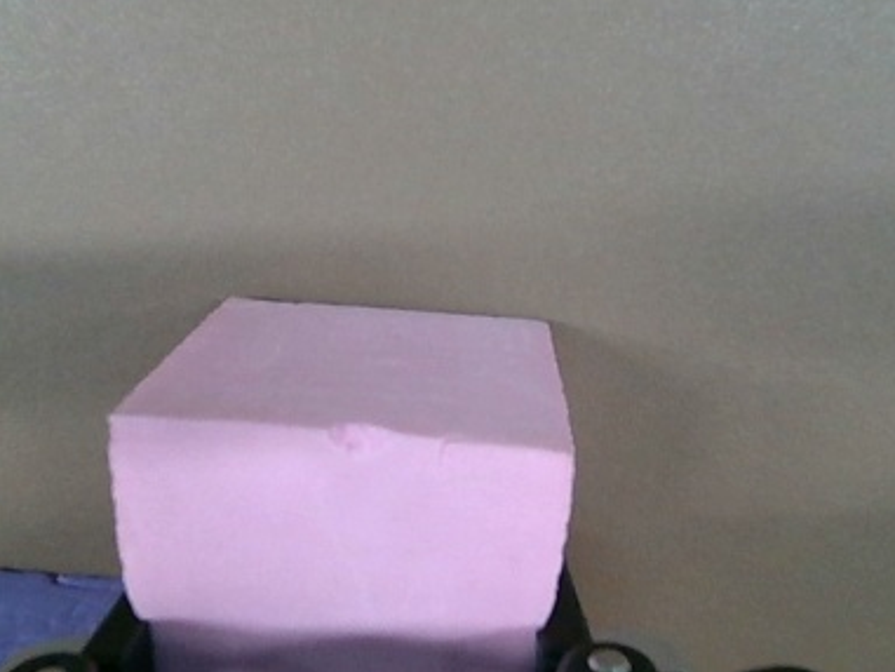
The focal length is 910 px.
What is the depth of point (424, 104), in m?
0.173
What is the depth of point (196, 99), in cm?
17.6
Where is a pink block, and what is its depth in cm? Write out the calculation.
Pixel: (334, 471)
Edge pixels: (111, 456), (570, 488)
Span in the image = sqrt((570 - 111)^2 + (488 - 456)^2) = 460 px
Actual span: about 5.8 cm
Distance = focal length * actual span / span in the image = 910 * 5.8 / 460 = 11.5 cm
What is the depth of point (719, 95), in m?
0.168
